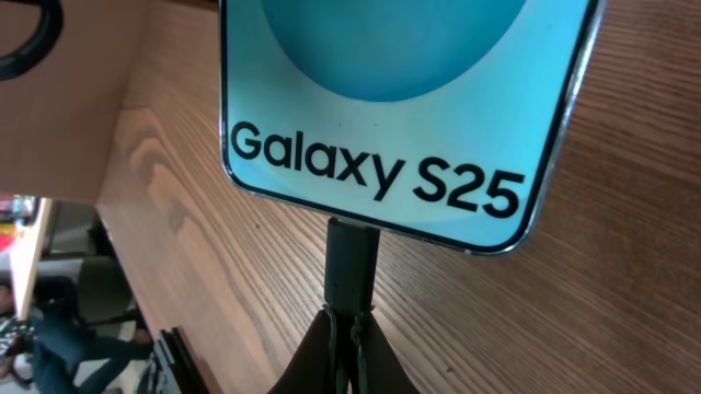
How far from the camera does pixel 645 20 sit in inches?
6.03

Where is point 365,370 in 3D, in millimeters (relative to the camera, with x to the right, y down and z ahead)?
(3, 31, 63)

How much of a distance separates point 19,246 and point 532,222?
7.315 ft

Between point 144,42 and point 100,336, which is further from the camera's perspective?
point 100,336

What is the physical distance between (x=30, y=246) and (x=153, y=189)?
1.547m

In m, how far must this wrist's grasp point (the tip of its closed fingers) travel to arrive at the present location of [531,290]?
0.120

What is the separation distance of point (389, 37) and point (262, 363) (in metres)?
0.307

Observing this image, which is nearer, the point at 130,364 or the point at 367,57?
the point at 367,57

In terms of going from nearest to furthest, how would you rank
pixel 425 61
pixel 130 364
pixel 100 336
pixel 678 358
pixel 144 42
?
pixel 425 61
pixel 678 358
pixel 144 42
pixel 100 336
pixel 130 364

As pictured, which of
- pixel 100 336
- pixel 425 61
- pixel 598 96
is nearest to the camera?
pixel 425 61

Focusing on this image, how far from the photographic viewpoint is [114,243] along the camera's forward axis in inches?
22.60

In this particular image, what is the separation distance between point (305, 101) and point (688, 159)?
159mm

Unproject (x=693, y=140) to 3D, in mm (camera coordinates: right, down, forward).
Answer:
(138, -22, 140)

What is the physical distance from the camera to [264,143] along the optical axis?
0.263 ft

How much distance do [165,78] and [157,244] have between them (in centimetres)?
22.9

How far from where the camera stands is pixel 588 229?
0.160 metres

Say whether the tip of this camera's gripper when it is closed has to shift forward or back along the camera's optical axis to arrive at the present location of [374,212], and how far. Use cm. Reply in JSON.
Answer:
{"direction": "back", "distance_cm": 2.1}

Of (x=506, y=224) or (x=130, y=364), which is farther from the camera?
(x=130, y=364)

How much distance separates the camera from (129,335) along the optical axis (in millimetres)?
2119

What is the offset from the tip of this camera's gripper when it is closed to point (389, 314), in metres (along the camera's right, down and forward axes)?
(0.027, 0.040, 0.130)

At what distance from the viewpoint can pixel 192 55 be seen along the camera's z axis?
440 millimetres

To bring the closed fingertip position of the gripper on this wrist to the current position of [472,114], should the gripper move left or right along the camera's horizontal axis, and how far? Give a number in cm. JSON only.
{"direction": "right", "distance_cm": 2.2}

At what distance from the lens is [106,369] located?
1839 mm

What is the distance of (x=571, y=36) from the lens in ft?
0.175

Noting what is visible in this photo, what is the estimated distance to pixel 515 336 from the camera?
176 mm

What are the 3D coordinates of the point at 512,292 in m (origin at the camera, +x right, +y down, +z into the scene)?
(0.083, 0.049, 0.179)

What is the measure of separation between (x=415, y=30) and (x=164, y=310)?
0.472m
